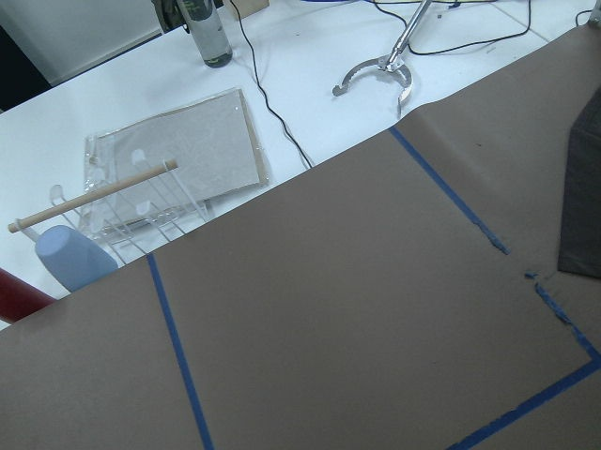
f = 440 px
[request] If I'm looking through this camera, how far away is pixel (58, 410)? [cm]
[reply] 53.6 cm
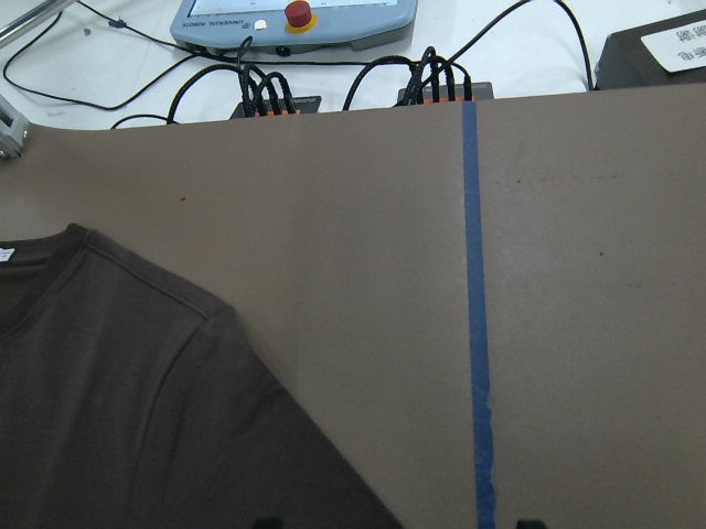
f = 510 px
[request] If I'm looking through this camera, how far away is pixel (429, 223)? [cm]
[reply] 34.4 cm
